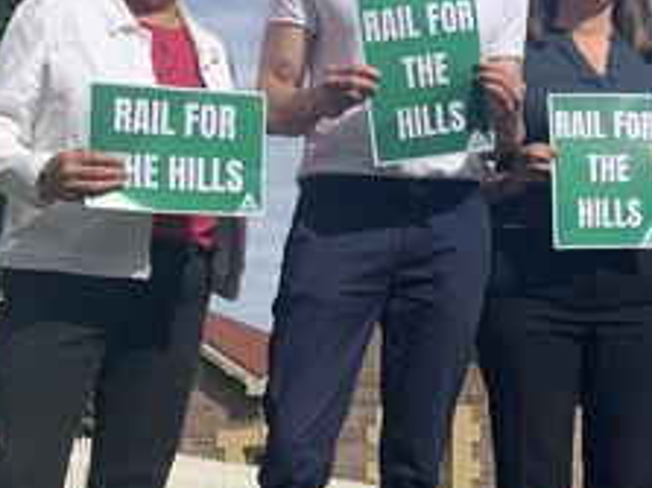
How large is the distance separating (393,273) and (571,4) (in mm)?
890

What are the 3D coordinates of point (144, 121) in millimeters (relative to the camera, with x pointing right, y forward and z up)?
(-391, 3587, 267)

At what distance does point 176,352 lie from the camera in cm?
374

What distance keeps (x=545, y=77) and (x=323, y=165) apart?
617mm

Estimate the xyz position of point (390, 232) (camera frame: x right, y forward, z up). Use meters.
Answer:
(0.15, 3.70, 0.03)

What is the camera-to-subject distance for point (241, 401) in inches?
1206

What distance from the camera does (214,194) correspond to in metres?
3.64

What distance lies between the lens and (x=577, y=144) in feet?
12.4

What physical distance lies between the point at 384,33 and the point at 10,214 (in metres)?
0.94

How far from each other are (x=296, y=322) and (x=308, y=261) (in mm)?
142

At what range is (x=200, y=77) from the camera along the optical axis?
3897 mm

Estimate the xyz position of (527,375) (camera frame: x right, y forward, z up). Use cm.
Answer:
(47, 381, -31)

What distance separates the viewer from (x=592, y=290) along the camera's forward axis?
12.5 ft

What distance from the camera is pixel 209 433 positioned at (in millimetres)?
30631

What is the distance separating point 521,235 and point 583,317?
0.25 m

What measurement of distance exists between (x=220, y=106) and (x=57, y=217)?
1.42 feet

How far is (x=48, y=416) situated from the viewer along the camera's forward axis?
11.7 feet

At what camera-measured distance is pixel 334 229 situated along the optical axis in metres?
3.73
